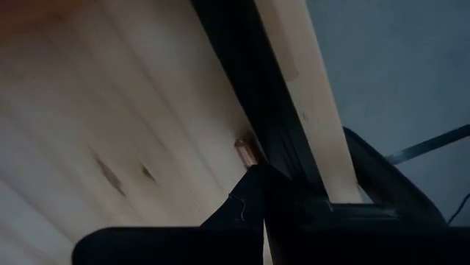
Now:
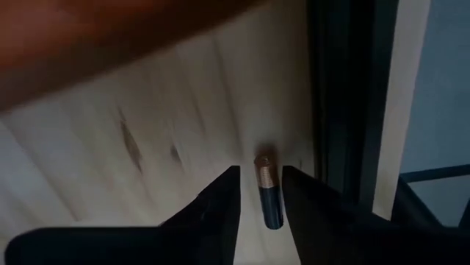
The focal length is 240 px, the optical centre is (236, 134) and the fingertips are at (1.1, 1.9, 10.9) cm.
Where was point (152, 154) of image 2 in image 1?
[129, 178]
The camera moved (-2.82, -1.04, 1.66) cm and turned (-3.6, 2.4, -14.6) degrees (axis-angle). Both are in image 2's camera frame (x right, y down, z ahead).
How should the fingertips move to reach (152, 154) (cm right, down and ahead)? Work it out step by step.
In image 1: (129, 178)
Lens distortion: small
Without the rotation = (129, 178) rotated by (3.6, -2.4, 14.6) degrees = (112, 134)
Parallax in x = 112 - 152 = -40 px
Pixels from centre = 112 - 236 = -124 px
Depth = (focal length × move right - pixels from centre × move ahead) / parallax = (240 × (-2.82) - (-124) × 1.66) / (-40) = (-676.8 - (-205.84)) / (-40) = -470.96 / (-40) = 11.8 cm
Right of the camera = (x - centre x) × depth / focal length = (152 - 236) × 11.8 / 240 = -4.1 cm
Down from the camera = (y - centre y) × depth / focal length = (154 - 134) × 11.8 / 240 = 1.0 cm
From the fingertips = (right, down, depth) - fingertips = (-4.1, 1.0, 11.8) - (1.1, 1.9, 10.9) = (-5.2, -0.9, 0.9) cm
Between the fingers? no
